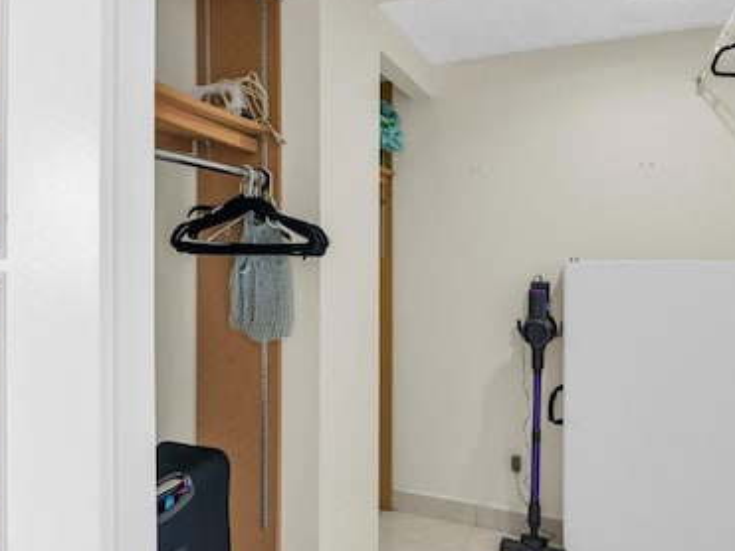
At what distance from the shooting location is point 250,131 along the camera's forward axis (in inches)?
65.9

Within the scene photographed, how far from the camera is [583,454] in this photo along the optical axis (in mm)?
2638

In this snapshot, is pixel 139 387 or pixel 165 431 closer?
pixel 139 387

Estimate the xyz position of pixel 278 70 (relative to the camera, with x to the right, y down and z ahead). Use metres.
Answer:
(-0.30, -0.68, 1.75)

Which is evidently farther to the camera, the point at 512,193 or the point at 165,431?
the point at 512,193

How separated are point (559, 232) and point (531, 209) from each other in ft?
0.60

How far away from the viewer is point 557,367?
2.83 meters

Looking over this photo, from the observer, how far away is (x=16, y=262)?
25.3 inches

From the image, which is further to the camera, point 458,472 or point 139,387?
point 458,472

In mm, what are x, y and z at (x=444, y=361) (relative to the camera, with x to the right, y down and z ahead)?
(412, 477, 3040)

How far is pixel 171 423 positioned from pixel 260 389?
390mm

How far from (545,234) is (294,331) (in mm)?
1626

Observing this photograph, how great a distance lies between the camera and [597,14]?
2.43 meters

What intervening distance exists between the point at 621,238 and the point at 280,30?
75.6 inches

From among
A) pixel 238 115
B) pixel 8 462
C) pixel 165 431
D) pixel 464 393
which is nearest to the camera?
pixel 8 462

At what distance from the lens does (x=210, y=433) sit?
1.84 metres

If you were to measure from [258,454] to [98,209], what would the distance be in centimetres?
131

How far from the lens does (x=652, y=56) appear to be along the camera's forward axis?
267cm

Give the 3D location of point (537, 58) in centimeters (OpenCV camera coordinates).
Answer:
(86, -112, 284)

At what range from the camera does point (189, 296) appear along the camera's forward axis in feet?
6.10

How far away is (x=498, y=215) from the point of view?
9.60 ft

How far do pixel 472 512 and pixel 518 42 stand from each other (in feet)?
8.03

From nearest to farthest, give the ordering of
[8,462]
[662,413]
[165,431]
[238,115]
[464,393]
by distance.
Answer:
[8,462] < [238,115] < [165,431] < [662,413] < [464,393]
